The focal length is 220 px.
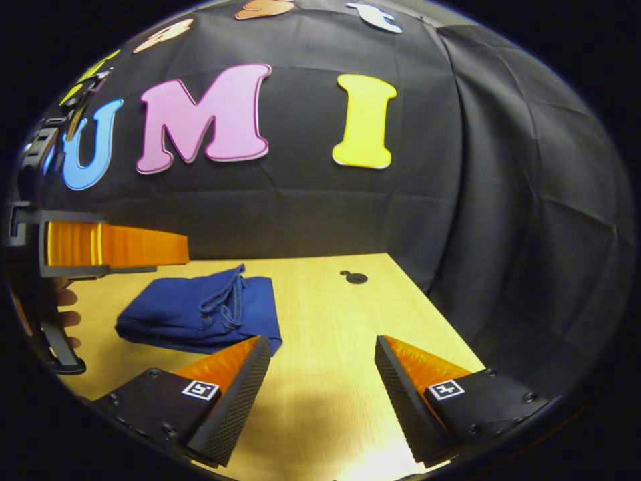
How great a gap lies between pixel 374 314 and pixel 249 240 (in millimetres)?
384

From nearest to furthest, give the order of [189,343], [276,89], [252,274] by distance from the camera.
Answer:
[189,343]
[276,89]
[252,274]

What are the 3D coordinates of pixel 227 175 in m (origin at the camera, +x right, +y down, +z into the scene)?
(-0.219, -0.176, 0.451)

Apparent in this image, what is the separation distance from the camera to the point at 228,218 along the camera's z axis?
0.513 m

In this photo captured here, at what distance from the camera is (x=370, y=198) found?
20.83 inches

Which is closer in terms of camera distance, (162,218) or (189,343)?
(189,343)

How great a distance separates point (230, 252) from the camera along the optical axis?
0.569 metres

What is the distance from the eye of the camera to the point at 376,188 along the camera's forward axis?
0.516m

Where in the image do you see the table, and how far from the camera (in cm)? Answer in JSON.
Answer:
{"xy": [342, 314], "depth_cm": 37.7}

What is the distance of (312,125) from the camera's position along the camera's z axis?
1.387ft

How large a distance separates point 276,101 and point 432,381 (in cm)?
56.1

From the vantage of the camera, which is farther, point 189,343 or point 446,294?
point 446,294

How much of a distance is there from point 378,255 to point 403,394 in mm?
561

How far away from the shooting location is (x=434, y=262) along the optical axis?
0.650m

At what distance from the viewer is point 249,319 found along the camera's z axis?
1.026 ft

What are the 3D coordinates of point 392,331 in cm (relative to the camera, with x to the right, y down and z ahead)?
(12.6, 17.6, 32.4)

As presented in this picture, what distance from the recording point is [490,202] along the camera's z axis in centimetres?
47.1

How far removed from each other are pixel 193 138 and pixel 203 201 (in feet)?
0.607
